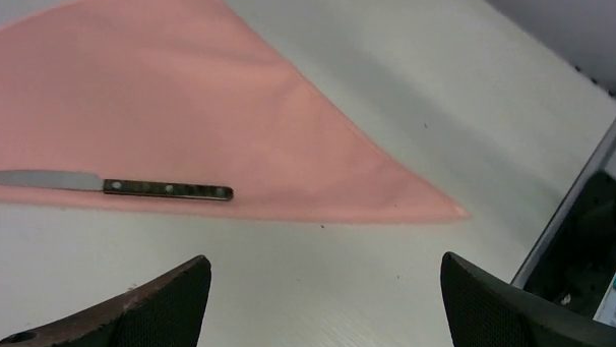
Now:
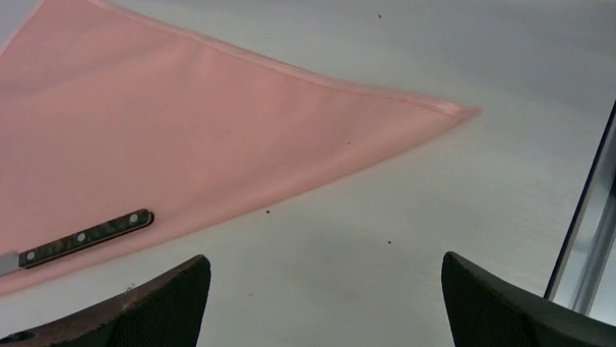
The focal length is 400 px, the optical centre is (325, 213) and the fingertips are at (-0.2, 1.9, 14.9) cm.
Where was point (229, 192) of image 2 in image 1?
[296, 202]
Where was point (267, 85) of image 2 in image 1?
[342, 137]
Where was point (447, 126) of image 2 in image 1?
[453, 219]
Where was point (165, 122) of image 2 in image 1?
[256, 126]
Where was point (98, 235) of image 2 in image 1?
[184, 192]
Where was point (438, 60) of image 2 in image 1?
[458, 175]
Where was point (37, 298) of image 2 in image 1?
[114, 221]
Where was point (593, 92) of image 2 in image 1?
[526, 233]
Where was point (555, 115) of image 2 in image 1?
[506, 238]
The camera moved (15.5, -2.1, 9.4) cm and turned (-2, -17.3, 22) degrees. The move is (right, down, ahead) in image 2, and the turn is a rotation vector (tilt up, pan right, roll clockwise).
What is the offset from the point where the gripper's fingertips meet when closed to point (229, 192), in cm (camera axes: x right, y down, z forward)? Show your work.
In image 1: (296, 202)
Lens distortion: small
Without the rotation = (296, 202) rotated by (2, 17.3, -22) degrees = (411, 176)
Parallax in x = 411 − 229 = 182 px
Pixels from centre = 411 − 325 = 86 px
Depth = (focal length × move right − pixels from centre × move ahead) / parallax = (400 × 15.5 − 86 × 9.4) / 182 = (6200 − 808.4) / 182 = 5391.6 / 182 = 29.6 cm
Right of the camera = (x − centre x) × depth / focal length = (229 − 325) × 29.6 / 400 = -7.1 cm
Down from the camera = (y − centre y) × depth / focal length = (192 − 213) × 29.6 / 400 = -1.6 cm
From the fingertips = (right, down, depth) − fingertips = (-7.1, -1.6, 29.6) − (-0.2, 1.9, 14.9) = (-6.9, -3.5, 14.7) cm
Between the fingers? no
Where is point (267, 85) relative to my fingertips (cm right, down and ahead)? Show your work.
In image 1: (342, 137)
Lens distortion: small
Without the rotation = (342, 137) rotated by (2, 17.3, -22) degrees = (431, 94)
Parallax in x = 431 − 267 = 164 px
Pixels from centre = 431 − 325 = 106 px
Depth = (focal length × move right − pixels from centre × move ahead) / parallax = (400 × 15.5 − 106 × 9.4) / 164 = (6200 − 996.4) / 164 = 5203.6 / 164 = 31.7 cm
Right of the camera = (x − centre x) × depth / focal length = (267 − 325) × 31.7 / 400 = -4.6 cm
Down from the camera = (y − centre y) × depth / focal length = (85 − 213) × 31.7 / 400 = -10.1 cm
From the fingertips = (right, down, depth) − fingertips = (-4.6, -10.1, 31.7) − (-0.2, 1.9, 14.9) = (-4.4, -12.0, 16.8) cm
Between the fingers? no
